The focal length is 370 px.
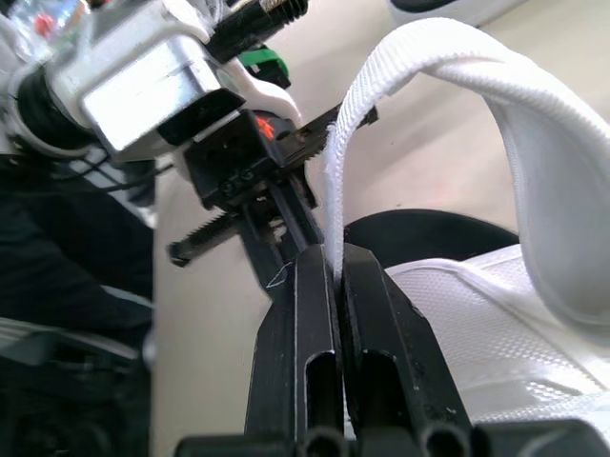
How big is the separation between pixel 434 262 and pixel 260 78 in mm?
122

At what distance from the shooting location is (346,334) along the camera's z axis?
2.70 inches

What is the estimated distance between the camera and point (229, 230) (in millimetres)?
182

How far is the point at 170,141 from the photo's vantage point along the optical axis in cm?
11.3

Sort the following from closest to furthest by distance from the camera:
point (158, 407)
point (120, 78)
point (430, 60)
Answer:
point (430, 60)
point (120, 78)
point (158, 407)

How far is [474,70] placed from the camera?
6.1 cm

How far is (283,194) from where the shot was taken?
156 mm

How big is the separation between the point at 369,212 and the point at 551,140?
0.120 meters

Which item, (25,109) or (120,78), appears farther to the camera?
(25,109)

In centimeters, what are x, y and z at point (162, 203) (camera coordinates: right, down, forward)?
(-11.8, -2.3, 30.4)

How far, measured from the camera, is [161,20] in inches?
3.71

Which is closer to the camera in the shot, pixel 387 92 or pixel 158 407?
pixel 387 92

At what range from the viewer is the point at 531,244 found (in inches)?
4.02

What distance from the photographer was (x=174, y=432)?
0.634 feet

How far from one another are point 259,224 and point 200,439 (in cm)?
11.1

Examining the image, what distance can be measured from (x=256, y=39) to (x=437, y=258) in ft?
0.367

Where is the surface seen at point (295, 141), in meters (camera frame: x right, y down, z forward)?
(-0.004, -0.039, 0.160)

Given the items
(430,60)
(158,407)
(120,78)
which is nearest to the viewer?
(430,60)

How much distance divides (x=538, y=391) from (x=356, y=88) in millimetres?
109

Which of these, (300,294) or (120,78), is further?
(120,78)

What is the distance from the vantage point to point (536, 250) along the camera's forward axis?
10.2 cm

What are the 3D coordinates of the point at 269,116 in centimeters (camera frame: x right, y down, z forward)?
(-1.7, -5.2, 16.7)
